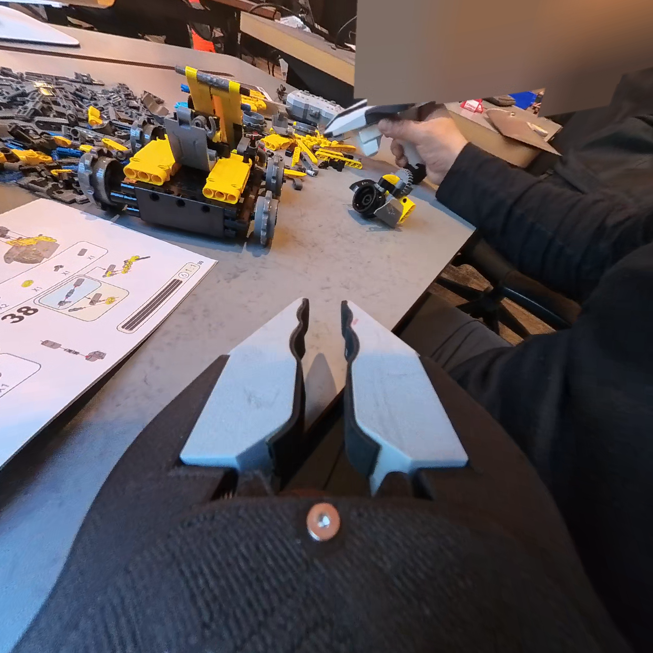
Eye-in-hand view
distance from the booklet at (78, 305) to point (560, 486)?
27.8 centimeters
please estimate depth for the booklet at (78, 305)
14.8 centimeters
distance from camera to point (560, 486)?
15.1 centimeters
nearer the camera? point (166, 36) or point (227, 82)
point (227, 82)
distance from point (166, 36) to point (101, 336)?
260.7 centimeters
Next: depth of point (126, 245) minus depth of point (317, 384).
2.8 centimeters
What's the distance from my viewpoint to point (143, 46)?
54.1 centimeters
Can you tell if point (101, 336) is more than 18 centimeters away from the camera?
no
